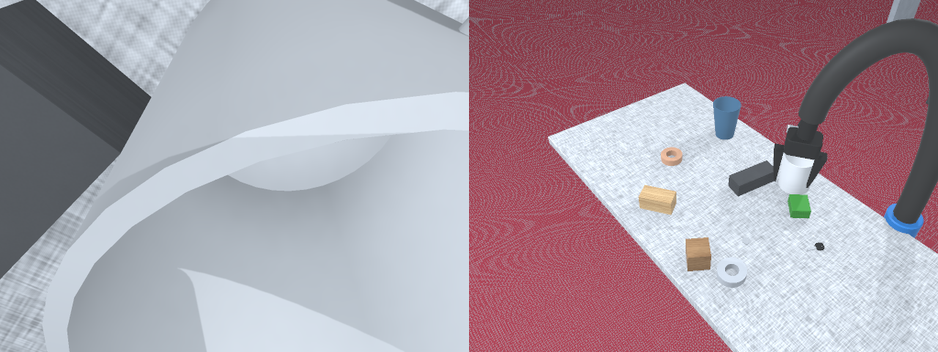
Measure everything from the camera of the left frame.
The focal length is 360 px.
| the mug near [292, 218] range from camera | 13.9 cm |
| the spot at pixel [374, 167] range from camera | 13.8 cm |
| the spot at pixel [99, 159] range from camera | 10.4 cm |
| the spot at pixel [306, 246] range from camera | 12.7 cm |
